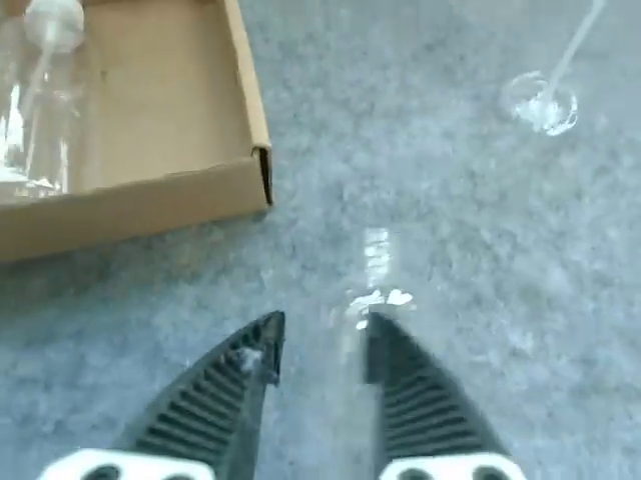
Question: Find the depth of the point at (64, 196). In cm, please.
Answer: 14.3 cm

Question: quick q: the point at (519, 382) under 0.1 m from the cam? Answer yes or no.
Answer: No

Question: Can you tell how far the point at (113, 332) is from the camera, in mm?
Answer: 167 mm

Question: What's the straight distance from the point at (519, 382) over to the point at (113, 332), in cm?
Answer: 14.8 cm

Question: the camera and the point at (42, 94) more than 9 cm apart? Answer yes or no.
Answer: Yes

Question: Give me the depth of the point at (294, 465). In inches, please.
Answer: 5.8 in

